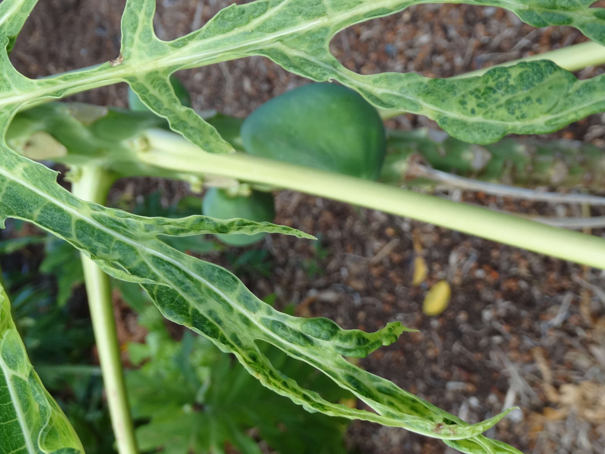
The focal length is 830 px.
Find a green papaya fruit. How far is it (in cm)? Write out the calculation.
Pixel: (319, 131)
Edges: (245, 121), (386, 140)
Size in the image = √((386 − 245)² + (140 − 121)²) = 142 px
Real size ≈ 11.0 cm
Distance from the camera = focal length × real size ÷ size in the image = 830 × 11.0 ÷ 142 = 64.3 cm
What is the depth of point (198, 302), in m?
0.470
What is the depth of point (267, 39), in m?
0.466
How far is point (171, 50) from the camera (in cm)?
47.7
